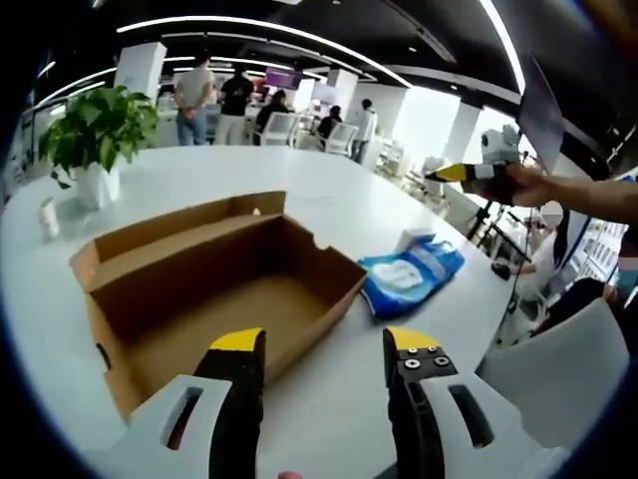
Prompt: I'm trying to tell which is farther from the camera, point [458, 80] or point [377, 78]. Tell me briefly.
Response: Point [377, 78], I'd say.

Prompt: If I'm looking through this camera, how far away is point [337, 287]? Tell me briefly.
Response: The camera is 28.1cm from point [337, 287].

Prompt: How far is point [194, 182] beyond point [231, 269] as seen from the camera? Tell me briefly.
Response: By about 23.4cm.

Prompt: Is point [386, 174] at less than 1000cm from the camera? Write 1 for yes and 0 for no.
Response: 1

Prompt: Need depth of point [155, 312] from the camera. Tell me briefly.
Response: Looks like 18.1cm.

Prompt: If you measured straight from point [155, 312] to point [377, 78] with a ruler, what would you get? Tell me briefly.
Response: Straight line: 704.5cm.

